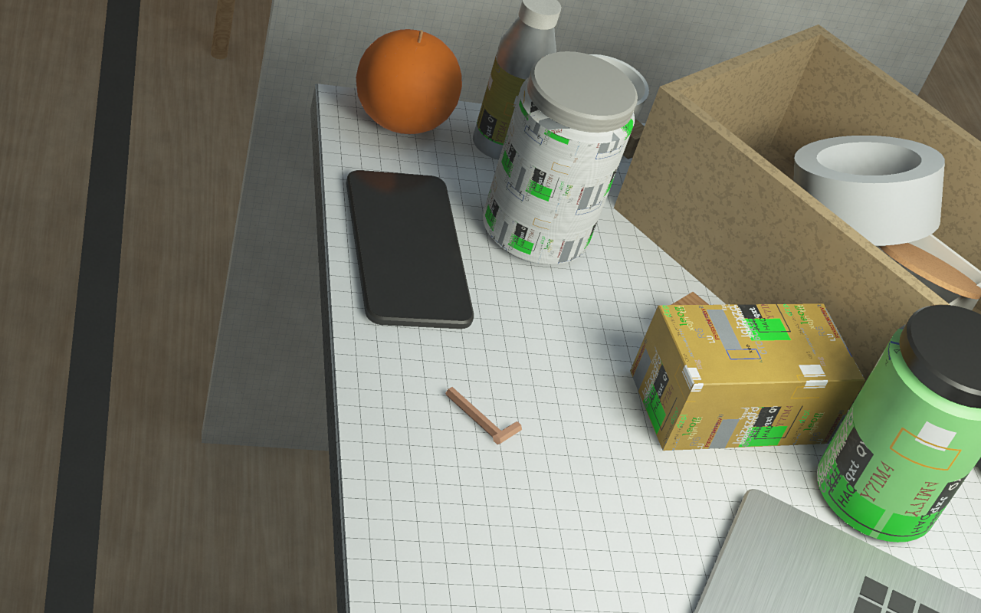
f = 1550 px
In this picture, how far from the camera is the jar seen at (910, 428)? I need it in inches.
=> 38.1 in
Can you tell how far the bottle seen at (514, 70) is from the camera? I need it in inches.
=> 46.5 in
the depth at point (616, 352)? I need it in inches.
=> 43.7 in
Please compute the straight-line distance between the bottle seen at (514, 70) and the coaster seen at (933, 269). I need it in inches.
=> 13.6 in
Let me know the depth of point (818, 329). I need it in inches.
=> 42.3 in
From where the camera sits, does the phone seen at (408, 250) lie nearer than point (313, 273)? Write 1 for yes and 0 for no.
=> 1
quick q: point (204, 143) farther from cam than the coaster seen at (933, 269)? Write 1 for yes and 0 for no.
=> 1
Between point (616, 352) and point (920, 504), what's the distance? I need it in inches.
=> 9.3 in
